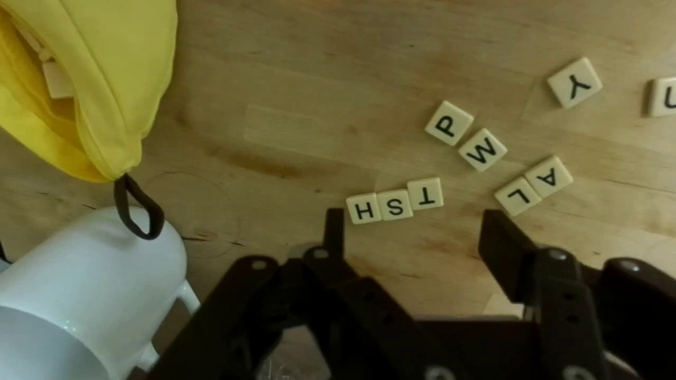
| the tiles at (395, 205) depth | 0.23 metres |
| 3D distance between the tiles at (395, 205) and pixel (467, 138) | 0.06 metres |
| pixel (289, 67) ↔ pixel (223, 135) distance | 0.06 metres |
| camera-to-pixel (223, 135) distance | 0.23 metres |
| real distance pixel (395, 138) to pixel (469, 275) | 0.11 metres |
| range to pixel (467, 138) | 0.21 metres |
